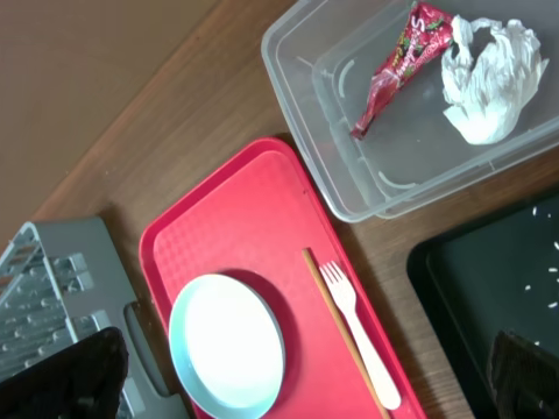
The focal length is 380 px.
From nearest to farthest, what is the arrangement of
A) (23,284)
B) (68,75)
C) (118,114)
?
(68,75) < (118,114) < (23,284)

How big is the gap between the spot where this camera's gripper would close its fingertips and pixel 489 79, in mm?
291

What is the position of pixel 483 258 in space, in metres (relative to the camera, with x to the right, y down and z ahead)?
(0.184, 0.045, 0.325)

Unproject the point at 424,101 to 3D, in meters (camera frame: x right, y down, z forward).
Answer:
(0.139, -0.103, 0.350)

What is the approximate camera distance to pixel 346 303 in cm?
39.6

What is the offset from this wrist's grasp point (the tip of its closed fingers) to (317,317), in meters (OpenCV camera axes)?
(0.036, 0.086, 0.327)

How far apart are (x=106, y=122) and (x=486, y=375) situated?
24.36 inches

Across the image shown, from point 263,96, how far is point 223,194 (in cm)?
13.5

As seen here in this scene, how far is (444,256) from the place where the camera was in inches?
13.57

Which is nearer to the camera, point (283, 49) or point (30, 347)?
point (283, 49)

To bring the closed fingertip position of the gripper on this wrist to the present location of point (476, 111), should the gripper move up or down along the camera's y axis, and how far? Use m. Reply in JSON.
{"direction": "up", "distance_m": 0.114}

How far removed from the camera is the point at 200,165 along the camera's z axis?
0.52 metres

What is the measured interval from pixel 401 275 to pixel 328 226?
8.9cm

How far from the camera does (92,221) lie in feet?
2.06

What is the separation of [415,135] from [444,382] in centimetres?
23.9

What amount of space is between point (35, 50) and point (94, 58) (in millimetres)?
65

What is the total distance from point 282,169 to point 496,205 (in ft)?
0.75

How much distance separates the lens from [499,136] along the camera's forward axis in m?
0.29

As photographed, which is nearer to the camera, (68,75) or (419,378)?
(419,378)

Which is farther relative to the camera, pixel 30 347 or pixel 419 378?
pixel 30 347

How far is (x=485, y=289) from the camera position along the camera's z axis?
0.33 m

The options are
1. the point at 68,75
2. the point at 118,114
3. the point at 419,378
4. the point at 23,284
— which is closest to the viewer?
the point at 419,378

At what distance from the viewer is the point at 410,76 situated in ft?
1.14

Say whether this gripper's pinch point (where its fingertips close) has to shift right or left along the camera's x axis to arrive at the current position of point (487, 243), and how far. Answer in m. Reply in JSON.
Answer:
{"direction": "right", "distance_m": 0.179}

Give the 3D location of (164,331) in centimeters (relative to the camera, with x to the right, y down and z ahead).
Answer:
(-16.6, 17.8, 56.6)

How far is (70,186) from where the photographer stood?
69.7 cm

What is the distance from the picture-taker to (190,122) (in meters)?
0.53
